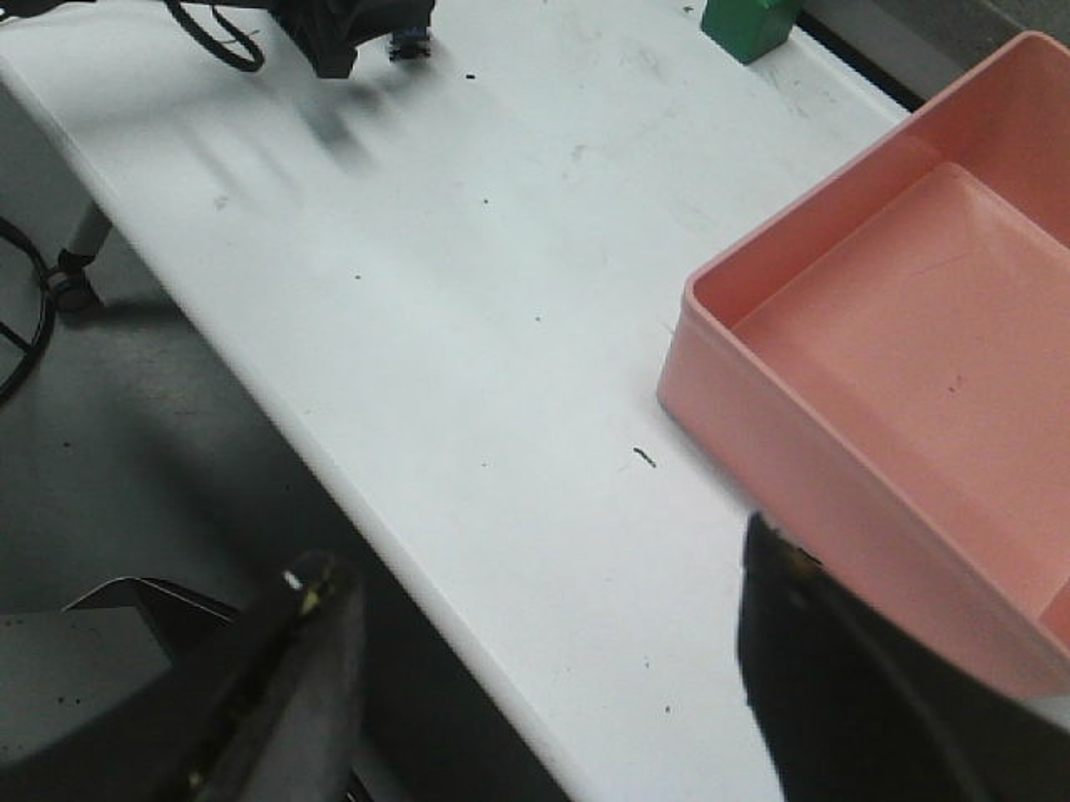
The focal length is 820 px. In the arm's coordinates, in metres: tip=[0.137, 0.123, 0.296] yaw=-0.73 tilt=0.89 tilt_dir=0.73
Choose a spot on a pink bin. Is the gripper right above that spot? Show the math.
Pink bin: at (866, 363)
Where the gripper would land: (465, 781)
Offset right in the image ≈ 0.226 m
Offset up in the image ≈ 0.217 m
Image right, in the arm's axes = (cos(yaw), sin(yaw)) = (cos(-0.73), sin(-0.73)) = (0.745, -0.667)
Image up, in the arm's axes = (-sin(yaw), cos(yaw)) = (0.667, 0.745)
Move = offset right * image right + offset up * image up = 0.226 * (0.745, -0.667) + 0.217 * (0.667, 0.745) = (0.313, 0.011) m
Goal = tip + move = (0.137, 0.123) + (0.313, 0.011) = (0.450, 0.134) m
Length of the move = sqrt(0.313^2 + 0.011^2) = 0.313 m
Lined up (within 0.02 m)? 0.313 >= 0.02, so no
